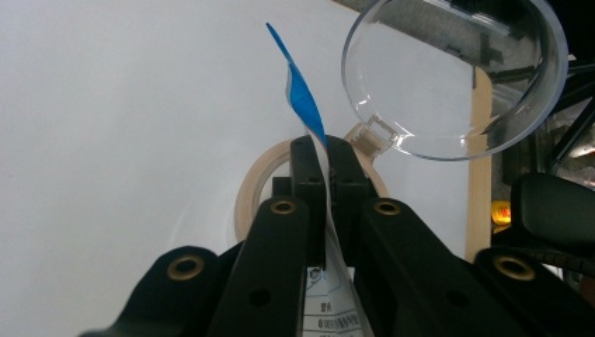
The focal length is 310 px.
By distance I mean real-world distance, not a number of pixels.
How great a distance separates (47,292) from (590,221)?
512 mm

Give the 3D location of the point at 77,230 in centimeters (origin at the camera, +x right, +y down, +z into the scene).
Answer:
(-14.4, 4.1, 19.8)

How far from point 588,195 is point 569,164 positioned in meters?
1.265

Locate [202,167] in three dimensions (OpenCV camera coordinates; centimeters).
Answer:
(-7.2, -0.1, 23.3)

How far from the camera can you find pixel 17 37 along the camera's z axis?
227 mm

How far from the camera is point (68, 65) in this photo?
0.230 metres

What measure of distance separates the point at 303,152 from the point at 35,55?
243mm

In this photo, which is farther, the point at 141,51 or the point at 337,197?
the point at 141,51

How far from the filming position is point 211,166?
0.770 feet

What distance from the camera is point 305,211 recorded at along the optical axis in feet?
0.255

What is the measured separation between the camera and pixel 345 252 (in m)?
0.091

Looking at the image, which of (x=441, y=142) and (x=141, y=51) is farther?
(x=141, y=51)

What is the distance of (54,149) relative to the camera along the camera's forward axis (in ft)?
0.688

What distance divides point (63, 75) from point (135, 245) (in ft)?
0.462

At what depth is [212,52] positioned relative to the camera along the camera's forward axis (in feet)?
0.877

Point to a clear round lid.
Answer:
(455, 77)

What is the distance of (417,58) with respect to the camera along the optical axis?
0.334 meters

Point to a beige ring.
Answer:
(250, 193)

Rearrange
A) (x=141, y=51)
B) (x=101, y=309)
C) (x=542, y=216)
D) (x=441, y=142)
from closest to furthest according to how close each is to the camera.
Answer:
(x=441, y=142) → (x=101, y=309) → (x=141, y=51) → (x=542, y=216)
